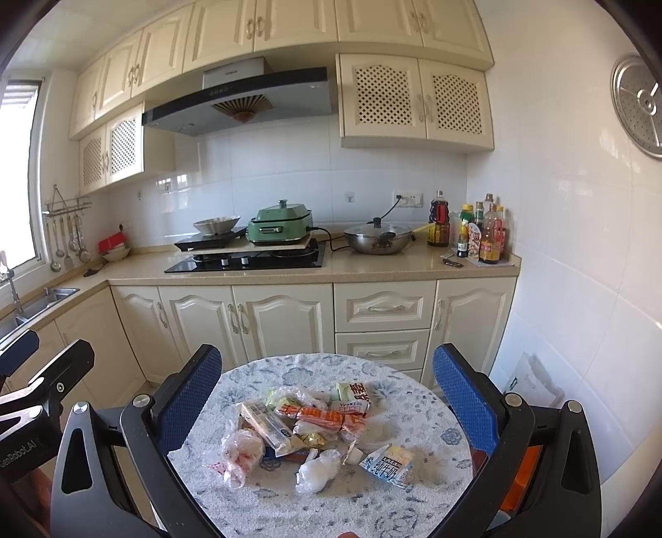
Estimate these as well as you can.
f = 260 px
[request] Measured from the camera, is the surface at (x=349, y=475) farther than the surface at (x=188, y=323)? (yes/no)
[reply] no
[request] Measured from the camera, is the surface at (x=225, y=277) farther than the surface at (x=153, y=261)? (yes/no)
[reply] no
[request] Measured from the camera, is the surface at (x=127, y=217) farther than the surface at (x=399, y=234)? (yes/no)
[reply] yes
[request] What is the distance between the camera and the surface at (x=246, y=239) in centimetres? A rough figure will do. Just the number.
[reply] 118
